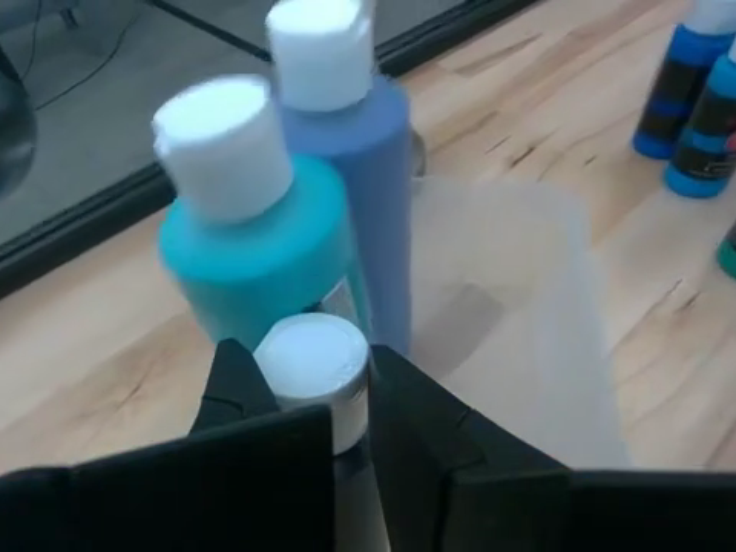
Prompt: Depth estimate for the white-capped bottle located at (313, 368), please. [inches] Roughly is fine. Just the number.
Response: 4

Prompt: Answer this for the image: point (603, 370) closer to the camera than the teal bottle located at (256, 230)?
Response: no

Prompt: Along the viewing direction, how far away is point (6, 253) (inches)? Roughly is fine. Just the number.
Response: 12

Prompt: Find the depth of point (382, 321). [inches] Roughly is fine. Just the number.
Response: 8

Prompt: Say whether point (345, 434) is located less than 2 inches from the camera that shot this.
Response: no

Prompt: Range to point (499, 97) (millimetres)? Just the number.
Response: 406

